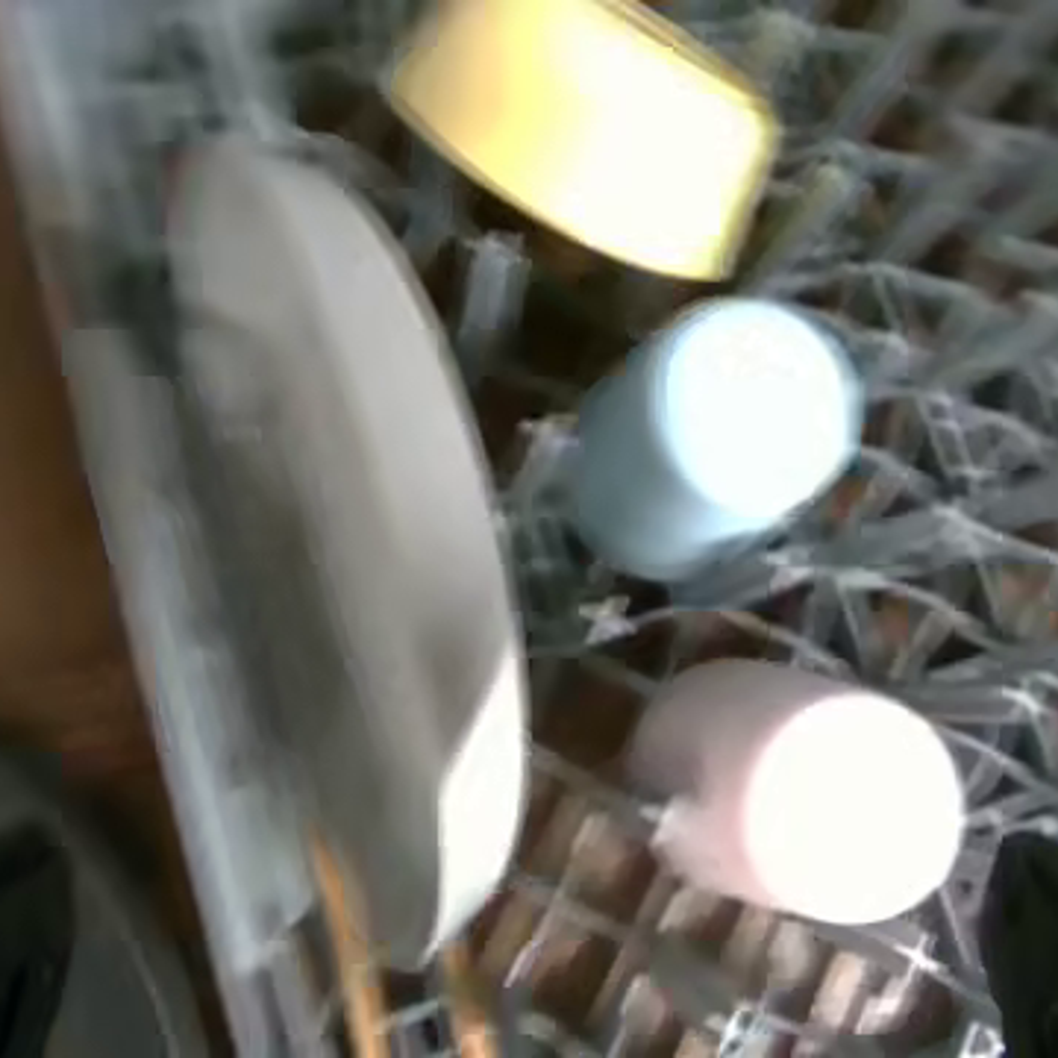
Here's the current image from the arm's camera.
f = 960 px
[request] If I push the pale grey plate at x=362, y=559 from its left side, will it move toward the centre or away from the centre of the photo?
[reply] toward the centre
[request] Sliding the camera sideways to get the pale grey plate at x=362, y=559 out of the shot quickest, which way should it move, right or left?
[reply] right
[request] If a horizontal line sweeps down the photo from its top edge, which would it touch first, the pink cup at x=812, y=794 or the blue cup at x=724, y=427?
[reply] the blue cup
